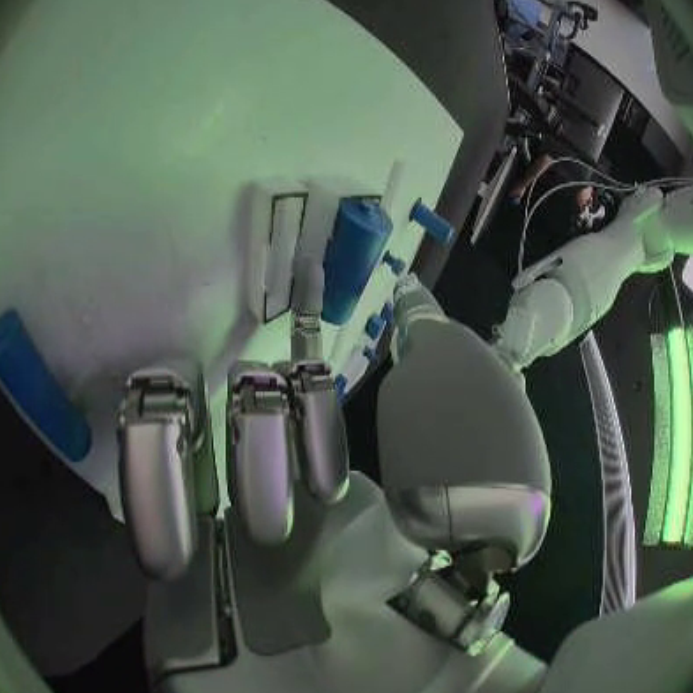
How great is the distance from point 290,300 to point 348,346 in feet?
0.537

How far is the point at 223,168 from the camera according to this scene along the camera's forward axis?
0.221 feet

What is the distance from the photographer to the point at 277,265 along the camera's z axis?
0.336 feet

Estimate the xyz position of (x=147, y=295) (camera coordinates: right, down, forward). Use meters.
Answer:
(-0.074, -0.015, 0.068)

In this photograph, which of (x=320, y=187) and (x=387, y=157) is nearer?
(x=320, y=187)

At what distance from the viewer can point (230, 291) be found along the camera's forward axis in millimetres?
101

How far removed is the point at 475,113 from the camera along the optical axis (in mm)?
221

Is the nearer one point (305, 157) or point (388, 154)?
point (305, 157)

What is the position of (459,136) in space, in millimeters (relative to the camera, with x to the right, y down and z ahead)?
(133, -197, 216)

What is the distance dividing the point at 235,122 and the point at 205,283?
5.2 cm

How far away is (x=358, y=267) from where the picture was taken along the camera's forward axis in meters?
0.123

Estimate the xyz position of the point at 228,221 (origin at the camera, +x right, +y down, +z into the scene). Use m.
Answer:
(-0.047, -0.039, 0.081)

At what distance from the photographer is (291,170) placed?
0.297 feet

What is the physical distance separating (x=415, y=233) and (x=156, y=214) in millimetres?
260

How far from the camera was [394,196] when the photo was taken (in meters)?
0.167

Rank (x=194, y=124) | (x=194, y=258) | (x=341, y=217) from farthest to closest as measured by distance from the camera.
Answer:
(x=341, y=217)
(x=194, y=258)
(x=194, y=124)

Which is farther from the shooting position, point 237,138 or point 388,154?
point 388,154

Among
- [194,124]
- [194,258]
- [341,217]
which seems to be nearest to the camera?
[194,124]

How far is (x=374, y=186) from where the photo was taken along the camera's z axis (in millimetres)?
144

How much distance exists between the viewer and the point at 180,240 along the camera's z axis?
69 mm

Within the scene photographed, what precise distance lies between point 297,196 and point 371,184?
0.073 m

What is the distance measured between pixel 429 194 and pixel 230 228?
0.727 ft

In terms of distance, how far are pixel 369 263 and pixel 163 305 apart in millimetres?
100
